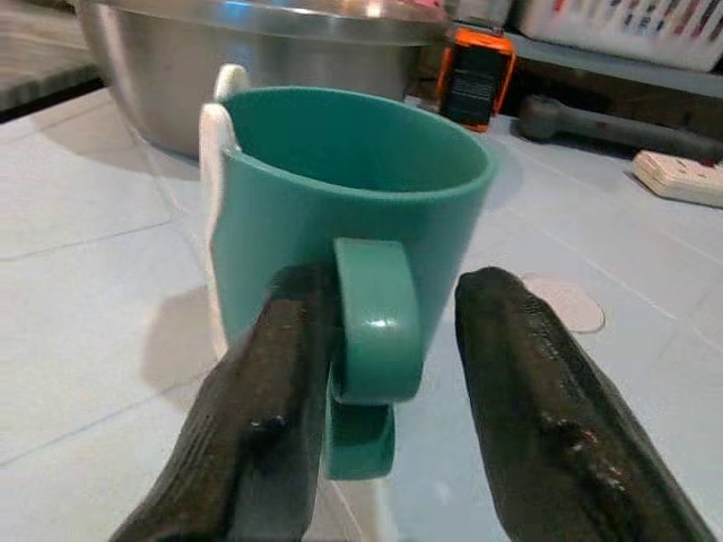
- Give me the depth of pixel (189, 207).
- 25.7 cm.
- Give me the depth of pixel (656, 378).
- 20.6 cm.
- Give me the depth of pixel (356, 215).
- 9.6 cm.
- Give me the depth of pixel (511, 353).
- 6.8 cm.
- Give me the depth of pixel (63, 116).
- 33.4 cm.
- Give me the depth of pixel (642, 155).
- 42.0 cm.
